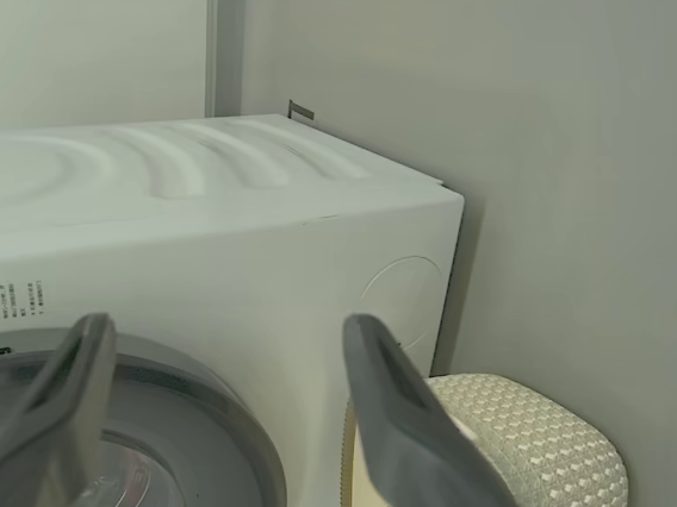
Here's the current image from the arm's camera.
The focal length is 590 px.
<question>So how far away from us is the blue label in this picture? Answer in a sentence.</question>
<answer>I can't answer that: there isn't a blue label in the photo.</answer>
<question>what depth is the point at (654, 243) at
Answer in a sentence.</question>
<answer>Measured from the camera, the point at (654, 243) is 452 millimetres away.</answer>
<question>How far off is the point at (488, 223) from whoever took this picture? Answer in a sentence.</question>
<answer>Measured from the camera, the point at (488, 223) is 588 millimetres away.</answer>
<question>Depth-wise, the point at (505, 136) or the printed label: which comes first? Answer in a sentence.</question>
<answer>Of the point at (505, 136) and the printed label, the one in front from the camera's view is the printed label.</answer>
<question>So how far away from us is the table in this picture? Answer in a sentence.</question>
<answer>The camera can't see the table from here.</answer>
